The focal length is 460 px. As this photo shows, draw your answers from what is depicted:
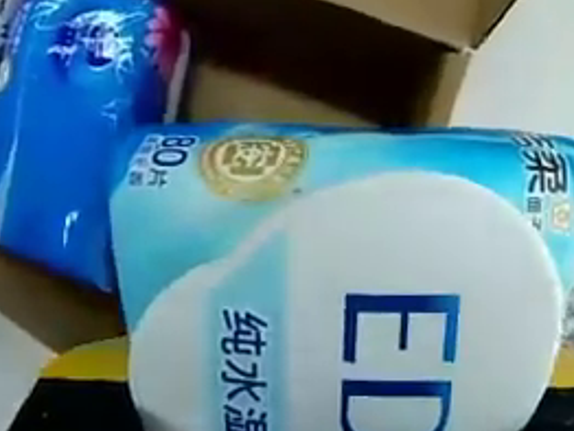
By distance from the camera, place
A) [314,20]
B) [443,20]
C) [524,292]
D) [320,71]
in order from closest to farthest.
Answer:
1. [524,292]
2. [443,20]
3. [314,20]
4. [320,71]

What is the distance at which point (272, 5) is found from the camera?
0.15 metres

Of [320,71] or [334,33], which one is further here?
[320,71]

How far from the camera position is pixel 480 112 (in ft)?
0.70

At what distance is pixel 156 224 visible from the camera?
79 millimetres

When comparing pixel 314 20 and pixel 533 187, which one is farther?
pixel 314 20

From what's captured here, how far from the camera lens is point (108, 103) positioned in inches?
7.14

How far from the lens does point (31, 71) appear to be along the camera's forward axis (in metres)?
0.19

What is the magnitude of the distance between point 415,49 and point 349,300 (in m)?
0.10

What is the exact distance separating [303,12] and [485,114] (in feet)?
0.38

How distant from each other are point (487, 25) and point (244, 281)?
99 millimetres

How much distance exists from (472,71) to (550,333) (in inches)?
7.06

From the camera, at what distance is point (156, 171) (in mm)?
80

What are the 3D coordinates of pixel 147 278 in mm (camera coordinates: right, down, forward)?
(-25, 12, 80)

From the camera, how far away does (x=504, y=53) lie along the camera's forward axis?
8.20 inches

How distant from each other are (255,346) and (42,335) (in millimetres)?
133

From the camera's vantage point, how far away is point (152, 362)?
0.253ft

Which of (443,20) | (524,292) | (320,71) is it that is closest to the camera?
(524,292)

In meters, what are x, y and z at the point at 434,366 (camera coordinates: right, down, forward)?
(0.023, 0.025, 0.070)

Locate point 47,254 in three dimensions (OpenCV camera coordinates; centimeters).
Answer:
(-11.1, 2.2, 19.5)

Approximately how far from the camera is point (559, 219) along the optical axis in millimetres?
69

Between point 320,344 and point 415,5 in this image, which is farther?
point 415,5

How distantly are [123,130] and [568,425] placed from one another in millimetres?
185
